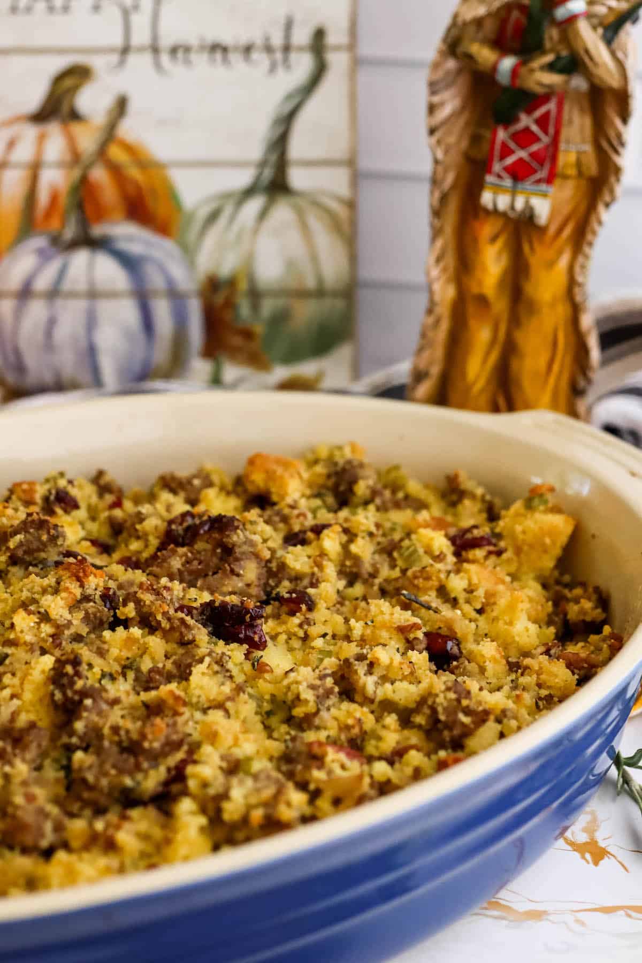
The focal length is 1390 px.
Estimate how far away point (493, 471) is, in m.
0.444
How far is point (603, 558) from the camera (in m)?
0.402
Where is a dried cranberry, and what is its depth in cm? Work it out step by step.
Location: (195, 528)
Edges: (162, 539), (237, 518)
Size in pixels = √((237 - 162)² + (539 - 518)²) = 78 px
True size ≈ 2.2 cm
Depth = focal length × true size / size in pixels = 1390 × 2.2 / 78 = 39.2 cm
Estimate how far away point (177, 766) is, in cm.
33.1
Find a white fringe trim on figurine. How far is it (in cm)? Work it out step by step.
Location: (518, 204)
Edges: (481, 196), (550, 212)
Size in pixels = √((550 - 481)² + (212 - 196)²) = 71 px
True size ≈ 2.4 cm
Depth = focal length × true size / size in pixels = 1390 × 2.4 / 71 = 47.0 cm
